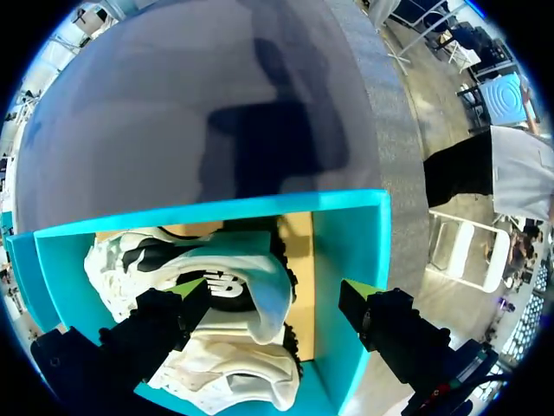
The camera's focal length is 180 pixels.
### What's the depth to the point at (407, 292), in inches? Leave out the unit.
10.3

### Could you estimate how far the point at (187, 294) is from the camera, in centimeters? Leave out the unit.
7.5

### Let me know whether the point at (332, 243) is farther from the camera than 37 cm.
no

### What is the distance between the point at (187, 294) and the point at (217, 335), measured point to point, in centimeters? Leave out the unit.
18.1

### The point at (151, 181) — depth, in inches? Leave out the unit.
8.1

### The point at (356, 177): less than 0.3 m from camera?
yes

